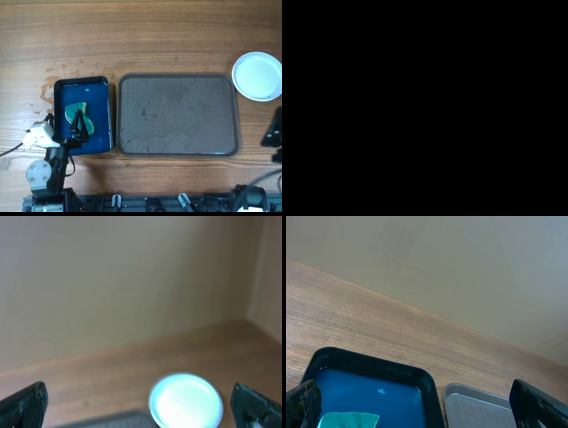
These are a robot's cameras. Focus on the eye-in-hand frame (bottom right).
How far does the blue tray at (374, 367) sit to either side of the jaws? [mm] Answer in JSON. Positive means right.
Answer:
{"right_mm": -67}
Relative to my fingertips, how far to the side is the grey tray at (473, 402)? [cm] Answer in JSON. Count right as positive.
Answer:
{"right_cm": 11.5}
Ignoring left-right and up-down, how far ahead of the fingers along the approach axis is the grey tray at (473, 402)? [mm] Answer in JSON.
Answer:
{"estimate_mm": 196}
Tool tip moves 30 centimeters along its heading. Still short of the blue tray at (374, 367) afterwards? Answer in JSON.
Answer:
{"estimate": false}
